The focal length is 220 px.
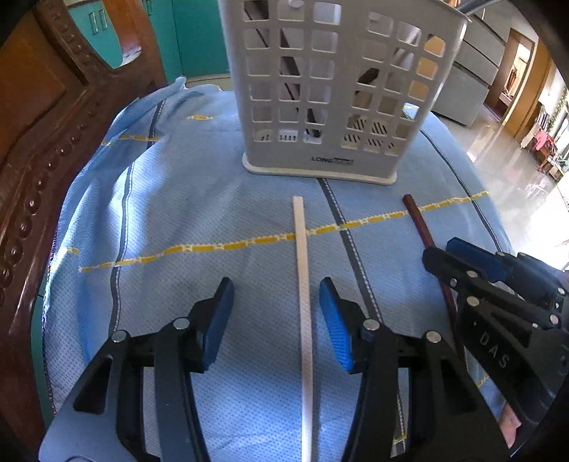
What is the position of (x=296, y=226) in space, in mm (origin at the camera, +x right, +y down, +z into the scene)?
(14, -2, 144)

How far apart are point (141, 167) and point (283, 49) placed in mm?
155

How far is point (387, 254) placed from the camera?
0.137 metres

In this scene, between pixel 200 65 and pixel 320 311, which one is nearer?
pixel 320 311

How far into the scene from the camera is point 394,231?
0.146 meters

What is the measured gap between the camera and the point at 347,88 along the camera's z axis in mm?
104

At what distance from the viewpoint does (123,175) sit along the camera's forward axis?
6.53 inches

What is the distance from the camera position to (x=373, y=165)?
0.157 meters

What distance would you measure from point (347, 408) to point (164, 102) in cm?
31.8

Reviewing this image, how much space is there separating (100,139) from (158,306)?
125mm

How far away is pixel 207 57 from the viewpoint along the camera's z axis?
40.55 inches

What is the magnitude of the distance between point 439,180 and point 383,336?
7.43 inches

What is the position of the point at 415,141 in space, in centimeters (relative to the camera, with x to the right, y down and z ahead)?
(16.2, -10.2, 20.1)

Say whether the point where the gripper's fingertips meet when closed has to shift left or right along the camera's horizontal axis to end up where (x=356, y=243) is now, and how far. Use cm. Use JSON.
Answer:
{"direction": "right", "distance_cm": 5.6}

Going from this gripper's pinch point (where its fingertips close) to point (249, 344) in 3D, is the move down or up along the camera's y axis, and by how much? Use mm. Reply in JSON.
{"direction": "down", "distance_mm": 29}

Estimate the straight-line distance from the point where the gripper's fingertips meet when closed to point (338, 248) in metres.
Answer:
0.048

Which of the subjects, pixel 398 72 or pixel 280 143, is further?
pixel 280 143

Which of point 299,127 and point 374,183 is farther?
point 374,183

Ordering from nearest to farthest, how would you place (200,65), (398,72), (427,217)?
(398,72) < (427,217) < (200,65)

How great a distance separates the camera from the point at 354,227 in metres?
0.148

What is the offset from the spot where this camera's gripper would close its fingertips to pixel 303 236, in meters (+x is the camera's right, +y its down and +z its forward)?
(0.018, -0.030, 0.010)

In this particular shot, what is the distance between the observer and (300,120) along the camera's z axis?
0.130m

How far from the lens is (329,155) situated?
0.508 feet

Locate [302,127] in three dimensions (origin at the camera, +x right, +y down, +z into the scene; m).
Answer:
(0.018, -0.068, 0.135)

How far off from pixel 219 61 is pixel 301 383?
5.177 feet

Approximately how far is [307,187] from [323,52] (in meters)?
0.101

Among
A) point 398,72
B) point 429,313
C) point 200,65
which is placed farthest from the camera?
point 200,65
